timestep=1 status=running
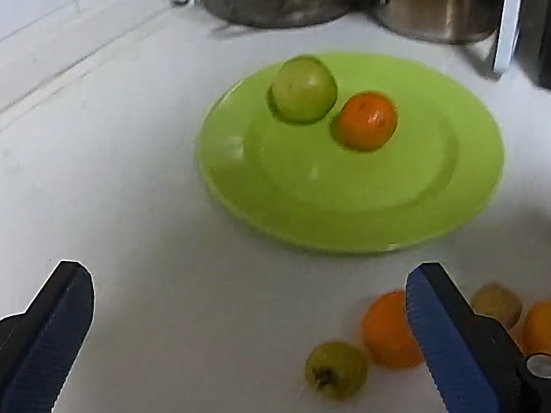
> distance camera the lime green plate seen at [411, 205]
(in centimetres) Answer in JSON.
{"value_cm": 29.8}
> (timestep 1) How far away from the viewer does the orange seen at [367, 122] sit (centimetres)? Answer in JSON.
{"value_cm": 33.1}
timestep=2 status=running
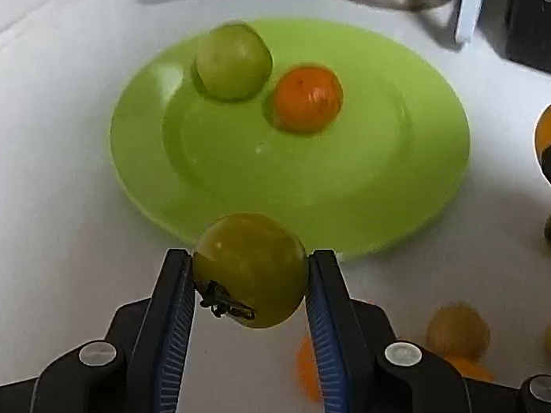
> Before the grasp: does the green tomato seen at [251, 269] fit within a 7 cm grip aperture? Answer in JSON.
{"value": true}
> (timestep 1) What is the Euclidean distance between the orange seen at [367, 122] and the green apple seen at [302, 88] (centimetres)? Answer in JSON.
{"value_cm": 5.7}
